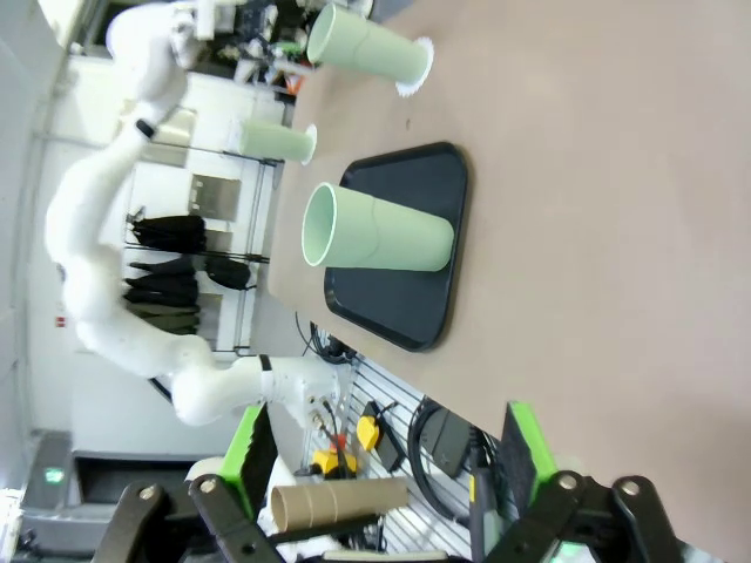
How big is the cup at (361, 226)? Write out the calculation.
Real span: about 17.0 cm
Endpoints: (303, 223), (453, 232)
Apparent span = sqrt((453 - 303)^2 + (232 - 223)^2) = 150 px
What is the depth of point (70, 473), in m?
3.516
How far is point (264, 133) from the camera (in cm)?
86.3
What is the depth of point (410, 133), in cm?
58.5
